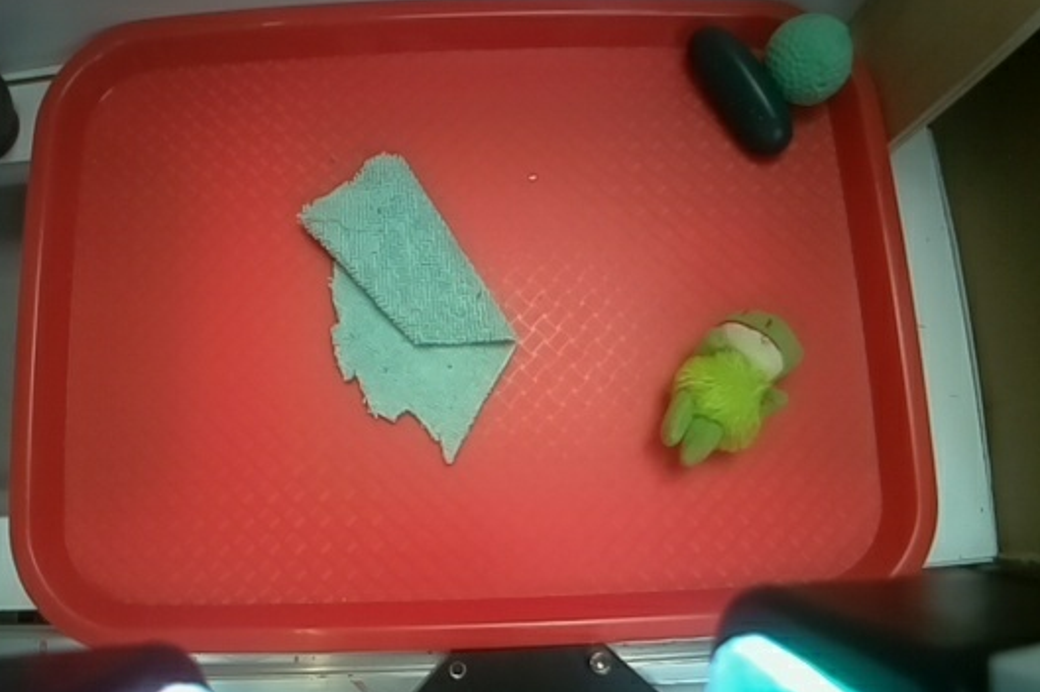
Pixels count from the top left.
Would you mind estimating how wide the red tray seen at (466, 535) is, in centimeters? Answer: 42.1
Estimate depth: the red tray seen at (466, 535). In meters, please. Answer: 0.299
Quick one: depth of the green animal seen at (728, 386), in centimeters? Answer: 28.0
